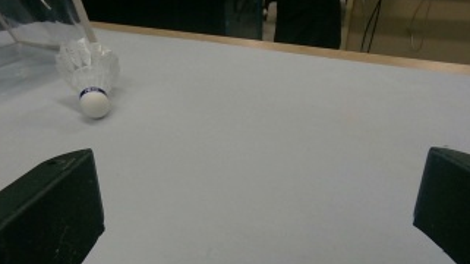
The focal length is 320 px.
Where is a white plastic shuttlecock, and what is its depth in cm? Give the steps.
Location: (88, 62)
Endpoints: (72, 86), (118, 59)
Span in pixels = sqrt((118 - 72)^2 + (86 - 59)^2) = 53 px
True span: about 5.8 cm
Distance from the camera = focal length * true span / span in pixels = 320 * 5.8 / 53 = 35.0 cm
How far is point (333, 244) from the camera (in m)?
0.18
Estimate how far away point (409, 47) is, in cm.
142.6
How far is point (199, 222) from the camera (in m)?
0.20
